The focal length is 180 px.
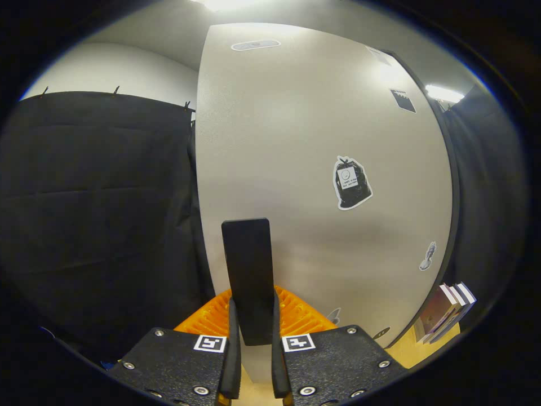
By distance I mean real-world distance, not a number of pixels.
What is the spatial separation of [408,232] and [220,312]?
172 millimetres

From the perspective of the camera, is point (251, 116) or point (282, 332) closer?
point (282, 332)

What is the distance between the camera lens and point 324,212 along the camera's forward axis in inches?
6.11

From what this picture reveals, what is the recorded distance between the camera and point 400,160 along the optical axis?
0.132 meters

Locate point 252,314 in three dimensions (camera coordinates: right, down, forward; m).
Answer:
(-0.012, 0.096, 0.114)

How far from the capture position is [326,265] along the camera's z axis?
159 millimetres

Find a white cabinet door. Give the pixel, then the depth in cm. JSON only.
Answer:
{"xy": [310, 146], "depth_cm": 15.1}

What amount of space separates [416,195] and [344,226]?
0.080 metres

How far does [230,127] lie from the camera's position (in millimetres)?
171

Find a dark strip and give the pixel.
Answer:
(454, 186)

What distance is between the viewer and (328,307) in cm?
15.9

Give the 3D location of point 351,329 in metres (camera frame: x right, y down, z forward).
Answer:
(0.042, 0.070, 0.063)

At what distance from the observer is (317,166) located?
151 millimetres

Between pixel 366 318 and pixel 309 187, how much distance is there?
0.585 ft

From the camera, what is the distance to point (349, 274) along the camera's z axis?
153 mm

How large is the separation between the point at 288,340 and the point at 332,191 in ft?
0.427

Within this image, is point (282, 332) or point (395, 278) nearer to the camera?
point (282, 332)

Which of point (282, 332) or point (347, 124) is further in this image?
point (347, 124)

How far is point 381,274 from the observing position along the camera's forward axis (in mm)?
143
